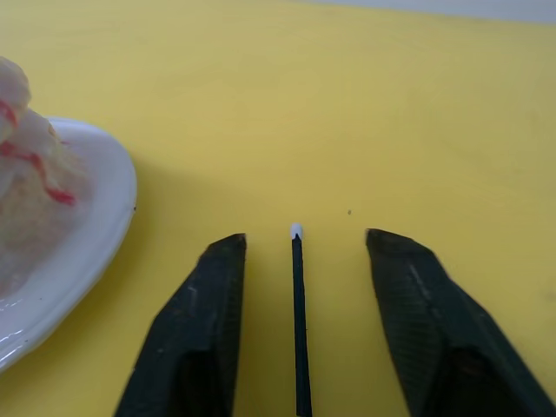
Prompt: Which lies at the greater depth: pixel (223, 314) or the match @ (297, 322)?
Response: match @ (297, 322)

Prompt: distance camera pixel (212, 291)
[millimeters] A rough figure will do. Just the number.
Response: 68

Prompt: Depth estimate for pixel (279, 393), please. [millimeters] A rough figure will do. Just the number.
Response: 78

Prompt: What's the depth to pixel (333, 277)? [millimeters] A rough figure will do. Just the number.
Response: 99

